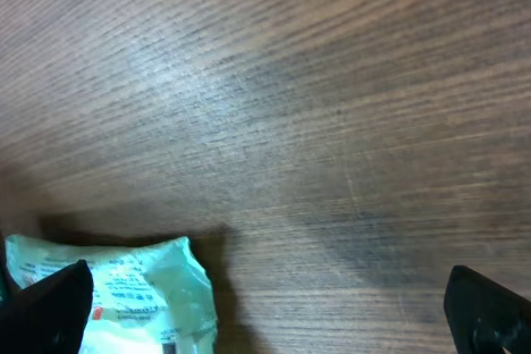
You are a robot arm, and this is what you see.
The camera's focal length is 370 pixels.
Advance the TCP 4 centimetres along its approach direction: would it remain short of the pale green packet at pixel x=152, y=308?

no

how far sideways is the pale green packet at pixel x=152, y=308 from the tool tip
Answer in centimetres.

4.4 to the left

